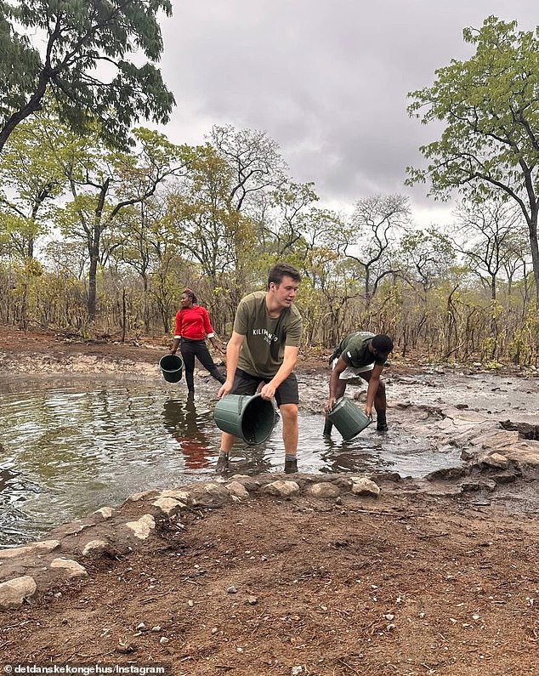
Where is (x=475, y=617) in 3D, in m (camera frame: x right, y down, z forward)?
(0.85, 1.15, 1.96)

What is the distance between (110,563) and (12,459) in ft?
10.0

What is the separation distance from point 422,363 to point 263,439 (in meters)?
11.2

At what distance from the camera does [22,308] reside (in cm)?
1742

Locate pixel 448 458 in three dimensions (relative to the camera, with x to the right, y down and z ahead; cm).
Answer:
(190, 128, 506)

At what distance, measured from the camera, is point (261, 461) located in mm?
4918

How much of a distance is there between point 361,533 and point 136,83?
11253mm

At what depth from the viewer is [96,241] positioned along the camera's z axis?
18.7 meters

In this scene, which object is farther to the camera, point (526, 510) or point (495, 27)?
point (495, 27)

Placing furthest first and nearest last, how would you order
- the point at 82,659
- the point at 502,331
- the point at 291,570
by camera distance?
the point at 502,331 > the point at 291,570 > the point at 82,659

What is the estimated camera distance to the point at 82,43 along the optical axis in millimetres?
10164

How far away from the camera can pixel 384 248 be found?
3123 cm

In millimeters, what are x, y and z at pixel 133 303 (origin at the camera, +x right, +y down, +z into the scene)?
(-5836, -1500, 20500)

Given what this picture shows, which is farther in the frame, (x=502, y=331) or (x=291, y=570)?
(x=502, y=331)

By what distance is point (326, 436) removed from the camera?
19.3 feet

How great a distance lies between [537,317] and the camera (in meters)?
14.0

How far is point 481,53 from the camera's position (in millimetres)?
15586

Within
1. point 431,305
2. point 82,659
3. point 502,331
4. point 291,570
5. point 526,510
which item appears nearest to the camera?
point 82,659

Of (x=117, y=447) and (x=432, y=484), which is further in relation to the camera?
(x=117, y=447)

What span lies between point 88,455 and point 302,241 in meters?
26.5

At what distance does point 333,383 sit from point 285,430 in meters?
1.37

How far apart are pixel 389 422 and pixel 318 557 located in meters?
4.53

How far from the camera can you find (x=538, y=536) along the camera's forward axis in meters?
2.85
